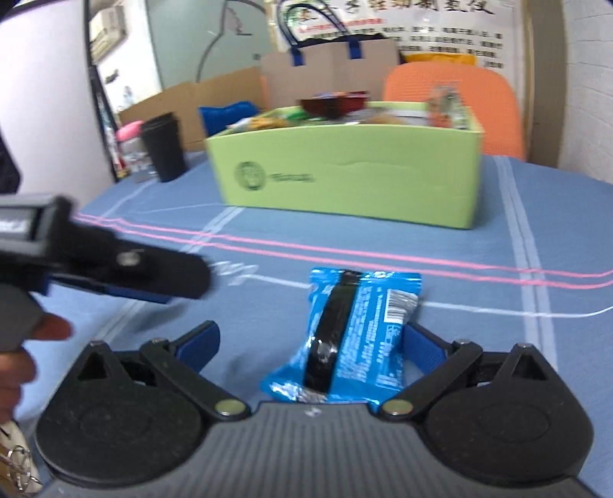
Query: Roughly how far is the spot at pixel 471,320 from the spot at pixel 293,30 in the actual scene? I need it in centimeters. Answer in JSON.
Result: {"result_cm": 116.1}
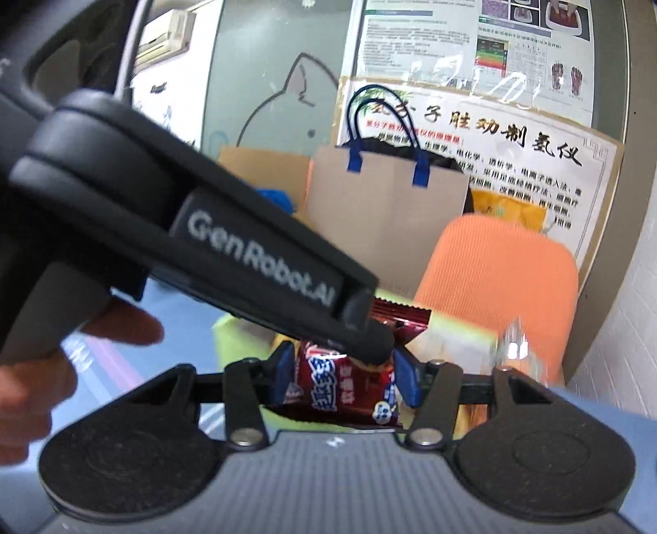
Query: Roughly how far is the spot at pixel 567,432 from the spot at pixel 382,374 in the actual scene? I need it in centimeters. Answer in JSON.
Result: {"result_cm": 8.5}
